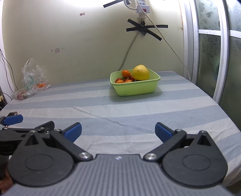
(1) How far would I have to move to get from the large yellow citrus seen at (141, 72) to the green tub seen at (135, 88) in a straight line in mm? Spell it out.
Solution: sixty-three millimetres
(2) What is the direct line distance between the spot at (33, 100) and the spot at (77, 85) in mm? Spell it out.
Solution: two hundred sixty-six millimetres
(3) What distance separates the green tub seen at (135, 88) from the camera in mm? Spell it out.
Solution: three hundred fifty-nine millimetres
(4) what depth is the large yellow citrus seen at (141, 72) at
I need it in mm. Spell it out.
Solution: three hundred seventy-seven millimetres
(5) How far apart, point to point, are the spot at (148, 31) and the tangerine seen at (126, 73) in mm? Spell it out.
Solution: two hundred eighty-five millimetres
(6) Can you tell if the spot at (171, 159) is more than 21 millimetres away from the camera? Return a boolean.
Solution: true
